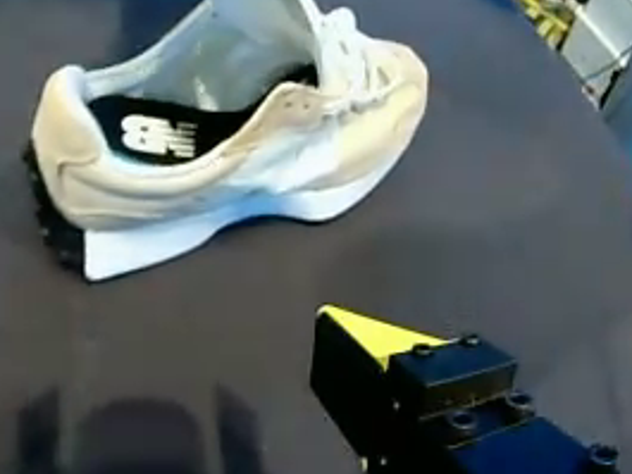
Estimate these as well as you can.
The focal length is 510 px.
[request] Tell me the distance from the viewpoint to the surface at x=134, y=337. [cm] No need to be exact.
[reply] From the lens, the surface at x=134, y=337 is about 27 centimeters away.
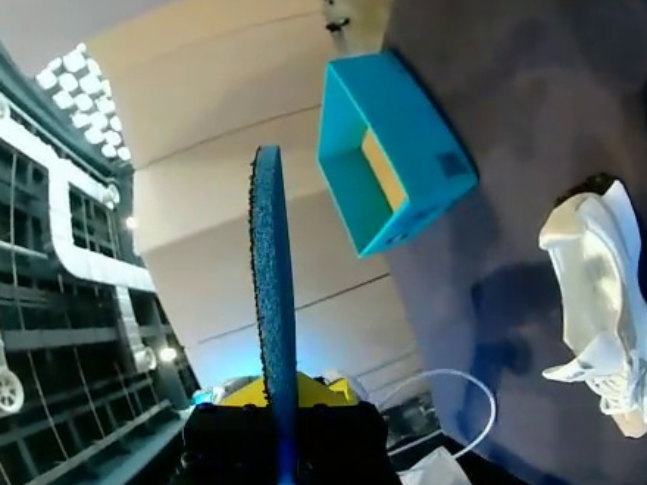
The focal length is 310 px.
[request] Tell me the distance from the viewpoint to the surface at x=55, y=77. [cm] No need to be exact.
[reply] From the lens, the surface at x=55, y=77 is about 336 centimeters away.
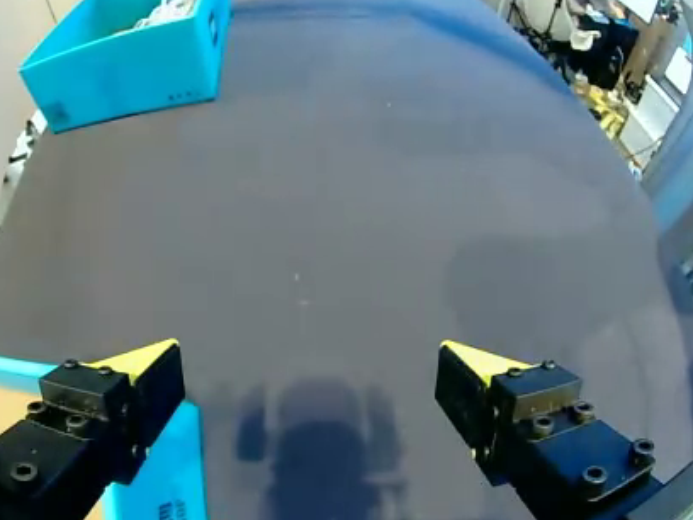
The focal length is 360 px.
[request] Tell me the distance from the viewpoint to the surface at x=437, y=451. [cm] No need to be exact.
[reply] From the lens, the surface at x=437, y=451 is about 27 centimeters away.
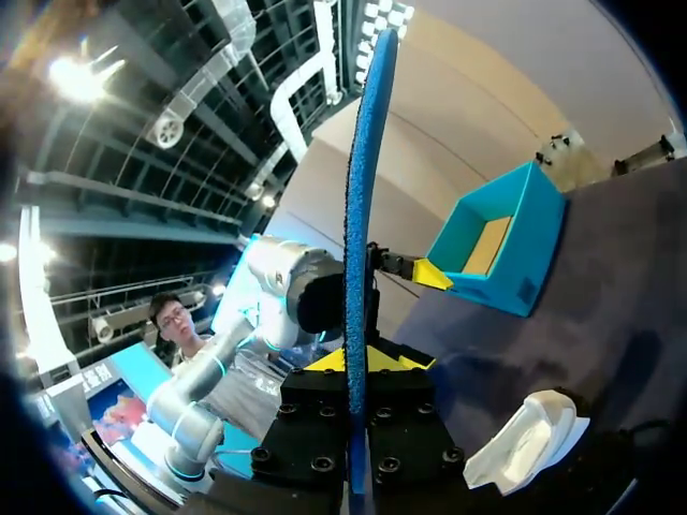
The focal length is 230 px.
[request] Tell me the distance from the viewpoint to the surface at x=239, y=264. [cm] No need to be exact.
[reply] From the lens, the surface at x=239, y=264 is about 166 centimeters away.
